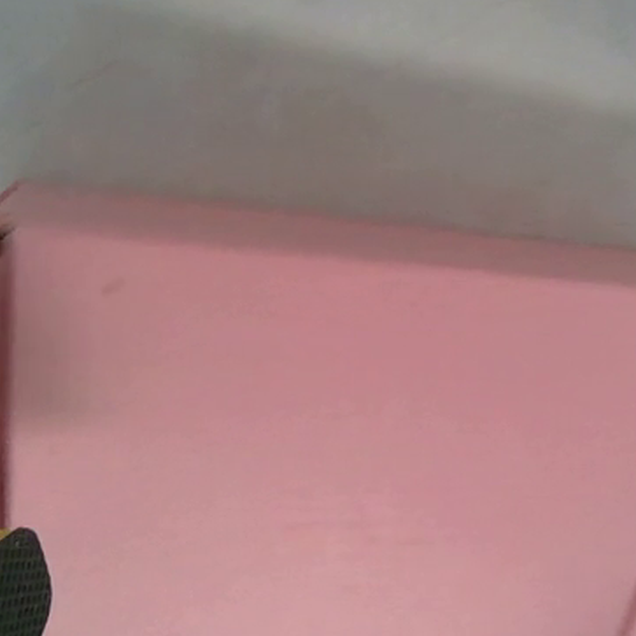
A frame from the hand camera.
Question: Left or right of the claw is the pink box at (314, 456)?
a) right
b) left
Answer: b

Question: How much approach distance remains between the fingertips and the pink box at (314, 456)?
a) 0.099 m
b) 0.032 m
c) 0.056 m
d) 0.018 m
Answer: b

